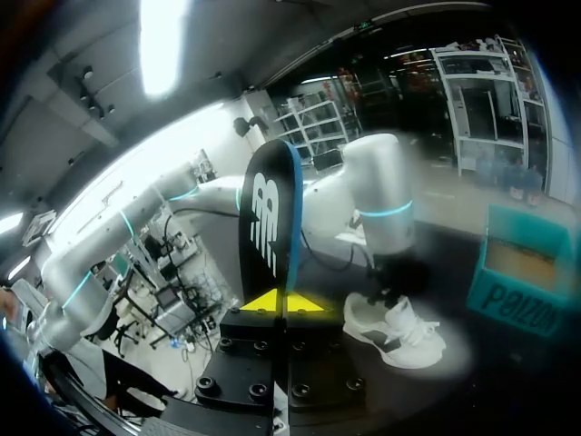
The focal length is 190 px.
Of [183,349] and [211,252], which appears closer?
[211,252]

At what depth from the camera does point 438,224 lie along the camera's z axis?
574 millimetres

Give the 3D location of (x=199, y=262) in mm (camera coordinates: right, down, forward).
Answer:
(-1383, 687, 2843)

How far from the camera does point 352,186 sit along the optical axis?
0.925 ft

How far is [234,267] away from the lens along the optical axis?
939 mm

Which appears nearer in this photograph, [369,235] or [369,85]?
[369,235]

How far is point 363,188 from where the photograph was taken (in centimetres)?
26.5

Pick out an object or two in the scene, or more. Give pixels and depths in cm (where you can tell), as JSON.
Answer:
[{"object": "insole", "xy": [268, 223]}, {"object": "shoe", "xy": [395, 331], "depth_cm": 30.1}]

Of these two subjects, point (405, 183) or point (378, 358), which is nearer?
point (405, 183)

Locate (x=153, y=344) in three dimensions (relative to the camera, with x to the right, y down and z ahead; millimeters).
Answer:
(-1570, 1490, 1532)

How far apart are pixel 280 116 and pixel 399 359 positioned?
5.399 metres

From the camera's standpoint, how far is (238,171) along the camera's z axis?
15.136 feet

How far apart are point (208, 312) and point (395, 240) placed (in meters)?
2.000

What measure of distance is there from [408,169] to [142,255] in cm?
387.1

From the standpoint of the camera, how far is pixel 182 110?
3.633 meters

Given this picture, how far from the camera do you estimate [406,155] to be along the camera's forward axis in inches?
121.85

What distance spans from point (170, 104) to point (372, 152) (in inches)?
199.36

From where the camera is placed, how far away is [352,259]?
633 millimetres
